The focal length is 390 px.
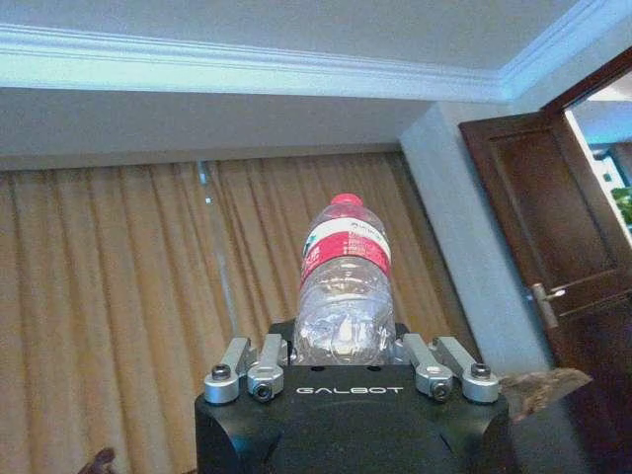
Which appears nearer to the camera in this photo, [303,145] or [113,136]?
[113,136]

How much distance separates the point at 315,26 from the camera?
1.911m

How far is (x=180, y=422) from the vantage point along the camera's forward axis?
201.7 centimetres

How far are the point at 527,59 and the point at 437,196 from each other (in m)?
1.127

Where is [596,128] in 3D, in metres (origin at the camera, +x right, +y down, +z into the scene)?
(1.837, -0.746, 2.543)

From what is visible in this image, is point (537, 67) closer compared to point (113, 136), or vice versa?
point (113, 136)

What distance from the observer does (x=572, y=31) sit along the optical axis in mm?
2370

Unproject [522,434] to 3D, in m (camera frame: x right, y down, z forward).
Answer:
(0.373, 0.351, 0.704)

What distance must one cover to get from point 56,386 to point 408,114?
2.499 meters

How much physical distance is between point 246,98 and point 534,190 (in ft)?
5.645

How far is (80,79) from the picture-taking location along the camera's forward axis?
157.0 cm

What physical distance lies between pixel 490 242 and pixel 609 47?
51.21 inches

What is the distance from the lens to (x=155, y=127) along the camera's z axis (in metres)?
1.976

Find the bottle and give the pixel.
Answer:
(345, 286)

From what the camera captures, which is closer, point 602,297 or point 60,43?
point 60,43

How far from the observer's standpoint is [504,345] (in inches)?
90.63

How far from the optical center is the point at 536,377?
132.6 centimetres

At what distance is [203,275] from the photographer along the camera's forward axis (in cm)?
230.6
